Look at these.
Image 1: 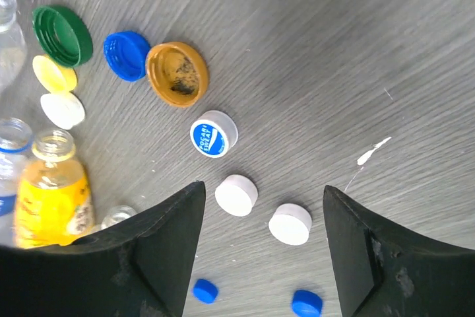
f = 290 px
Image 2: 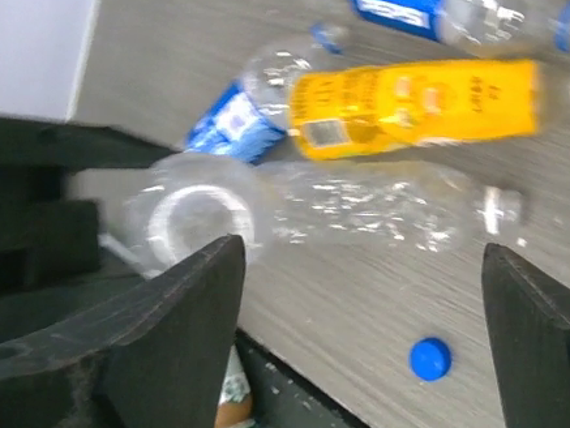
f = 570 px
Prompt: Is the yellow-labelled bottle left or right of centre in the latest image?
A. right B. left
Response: A

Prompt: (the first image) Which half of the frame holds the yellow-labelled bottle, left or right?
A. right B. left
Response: B

